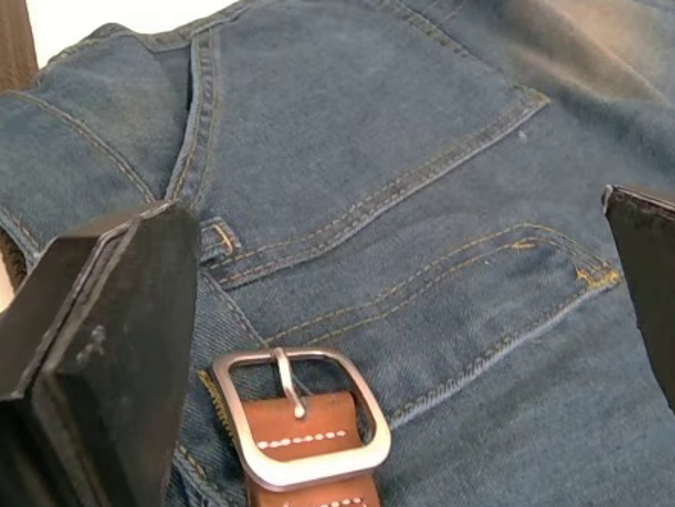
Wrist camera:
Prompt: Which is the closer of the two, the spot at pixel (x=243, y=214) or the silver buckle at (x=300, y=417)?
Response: The silver buckle at (x=300, y=417).

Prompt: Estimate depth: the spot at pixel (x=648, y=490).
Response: About 17.3 centimeters.

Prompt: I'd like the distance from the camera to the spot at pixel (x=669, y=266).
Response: About 8.1 centimeters.

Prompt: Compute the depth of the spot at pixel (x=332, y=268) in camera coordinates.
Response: About 20.6 centimeters.

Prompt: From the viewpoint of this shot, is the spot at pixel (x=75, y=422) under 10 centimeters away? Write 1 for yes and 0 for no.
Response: 1

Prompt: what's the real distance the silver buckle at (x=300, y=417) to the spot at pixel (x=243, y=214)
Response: About 8.5 centimeters.

